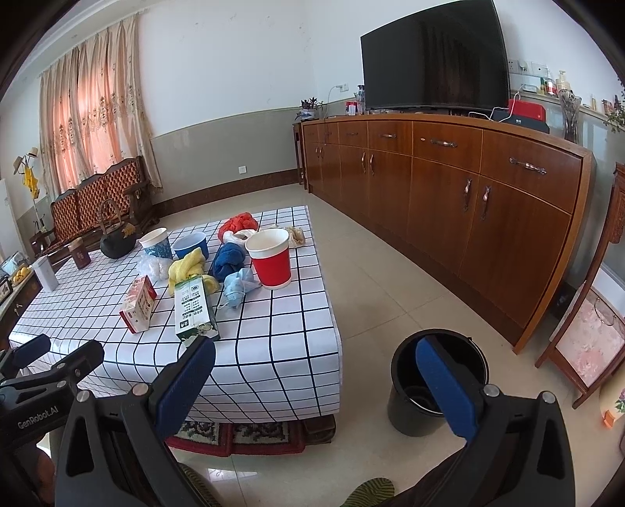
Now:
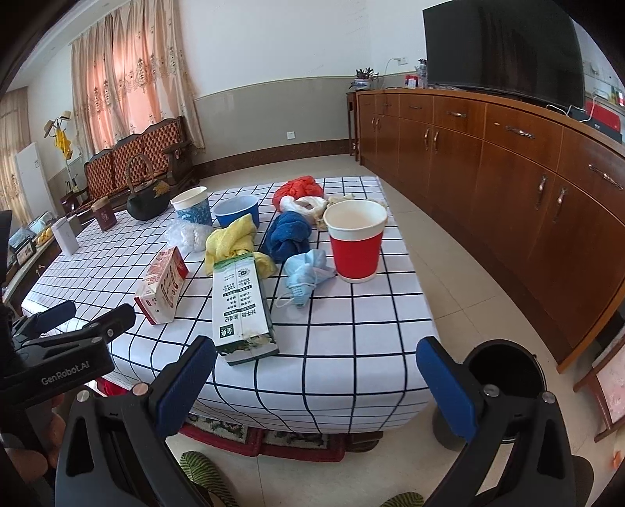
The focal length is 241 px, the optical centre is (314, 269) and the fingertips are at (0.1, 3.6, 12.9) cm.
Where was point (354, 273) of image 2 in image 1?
[271, 282]
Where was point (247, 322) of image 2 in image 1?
[197, 317]
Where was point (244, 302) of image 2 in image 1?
[195, 306]
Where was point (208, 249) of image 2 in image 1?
[170, 276]
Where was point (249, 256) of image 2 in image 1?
[198, 277]
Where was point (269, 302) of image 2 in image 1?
[214, 308]
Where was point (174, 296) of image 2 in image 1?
[147, 312]
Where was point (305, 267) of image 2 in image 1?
[236, 280]
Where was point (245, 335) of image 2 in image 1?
[195, 324]
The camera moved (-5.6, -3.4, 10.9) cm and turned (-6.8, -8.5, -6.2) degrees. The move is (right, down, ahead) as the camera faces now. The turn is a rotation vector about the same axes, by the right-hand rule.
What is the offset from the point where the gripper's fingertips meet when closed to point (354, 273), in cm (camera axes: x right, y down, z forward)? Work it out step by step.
Same point in image 1: (271, 282)
Lens distortion: small
With the camera's turn undone = (271, 282) rotated by (6.8, 8.5, 6.2) degrees = (308, 251)
Disparity in x = 308 - 354 = -46 px
Pixels from centre = 308 - 314 = -6 px
Depth = (focal length * move right - pixels from centre * move ahead) / disparity = (241 * (-5.6) - (-6) * 10.9) / (-46) = (-1349.6 - (-65.4)) / (-46) = -1284.2 / (-46) = 27.9 cm
Right of the camera: about 4.7 cm
Down from the camera: about 0.6 cm
Offset = (right, down, depth) - fingertips = (4.7, 0.6, 27.9) - (0.1, 3.6, 12.9) = (4.6, -3.0, 15.0) cm
Would the fingertips close on that exact spot? no
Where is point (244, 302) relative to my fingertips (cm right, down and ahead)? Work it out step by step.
Same point in image 1: (195, 306)
Lens distortion: small
With the camera's turn undone = (195, 306) rotated by (6.8, 8.5, 6.2) degrees = (236, 266)
Disparity in y = 266 - 302 = -36 px
Pixels from centre = 266 - 269 = -3 px
Depth = (focal length * move down - pixels from centre * move ahead) / disparity = (241 * (-3.4) - (-3) * 10.9) / (-36) = (-819.4 - (-32.7)) / (-36) = -786.7 / (-36) = 21.9 cm
Right of the camera: about -6.6 cm
Down from the camera: about 3.1 cm
Offset = (right, down, depth) - fingertips = (-6.6, 3.1, 21.9) - (0.1, 3.6, 12.9) = (-6.7, -0.5, 9.0) cm
Would the fingertips close on that exact spot? no
